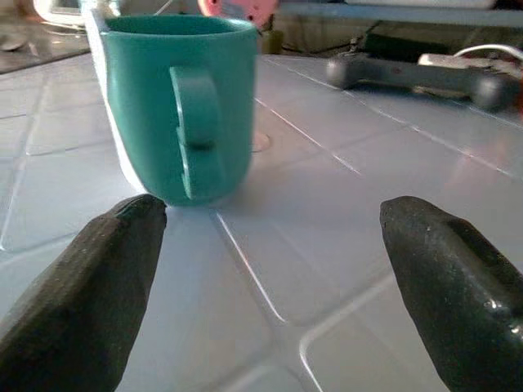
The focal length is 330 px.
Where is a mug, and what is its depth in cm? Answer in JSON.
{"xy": [184, 106], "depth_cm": 12.1}
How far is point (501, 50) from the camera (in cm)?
44.6
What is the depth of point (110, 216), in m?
0.076
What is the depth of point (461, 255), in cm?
6.7
